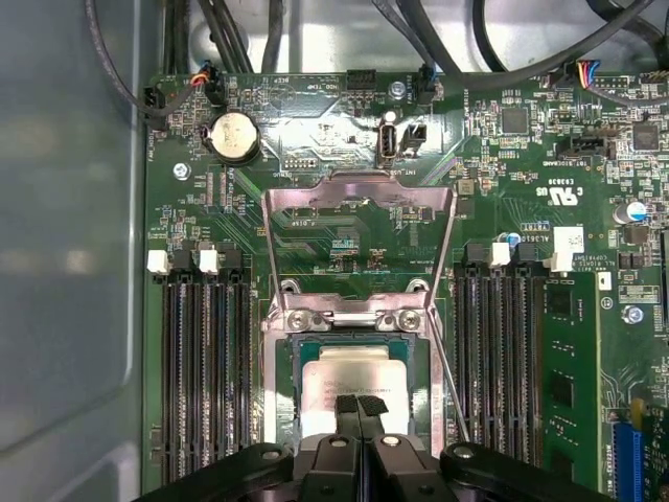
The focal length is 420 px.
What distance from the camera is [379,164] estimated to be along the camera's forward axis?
0.18 metres

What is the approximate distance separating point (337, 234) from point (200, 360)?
7.9 cm

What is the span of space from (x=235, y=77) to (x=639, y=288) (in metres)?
0.20

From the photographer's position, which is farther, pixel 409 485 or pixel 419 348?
pixel 419 348

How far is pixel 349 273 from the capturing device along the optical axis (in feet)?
0.59

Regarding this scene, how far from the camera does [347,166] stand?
0.594 feet

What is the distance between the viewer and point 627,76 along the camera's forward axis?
0.18 m

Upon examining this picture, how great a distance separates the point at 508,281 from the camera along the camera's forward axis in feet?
0.57

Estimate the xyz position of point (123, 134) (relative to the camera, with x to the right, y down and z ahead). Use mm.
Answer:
(-85, -49, 168)

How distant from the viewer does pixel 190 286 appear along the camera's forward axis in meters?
0.17

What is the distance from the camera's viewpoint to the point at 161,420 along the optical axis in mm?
175

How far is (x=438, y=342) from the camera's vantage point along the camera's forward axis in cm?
17.6

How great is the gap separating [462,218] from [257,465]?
4.98 inches

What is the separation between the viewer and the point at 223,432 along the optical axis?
0.573 ft

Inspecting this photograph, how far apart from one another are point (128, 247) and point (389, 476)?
0.14 metres

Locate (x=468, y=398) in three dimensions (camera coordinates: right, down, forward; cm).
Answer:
(5.8, 6.0, 17.4)

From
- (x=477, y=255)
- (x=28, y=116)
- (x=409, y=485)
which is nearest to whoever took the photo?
(x=409, y=485)

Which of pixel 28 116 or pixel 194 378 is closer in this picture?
pixel 28 116

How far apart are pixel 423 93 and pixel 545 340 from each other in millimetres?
114

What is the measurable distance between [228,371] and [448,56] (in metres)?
0.15

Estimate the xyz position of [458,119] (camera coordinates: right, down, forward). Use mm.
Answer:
(56, -60, 182)

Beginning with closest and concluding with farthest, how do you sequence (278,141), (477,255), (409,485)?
(409,485) < (477,255) < (278,141)

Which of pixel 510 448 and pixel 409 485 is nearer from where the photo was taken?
pixel 409 485
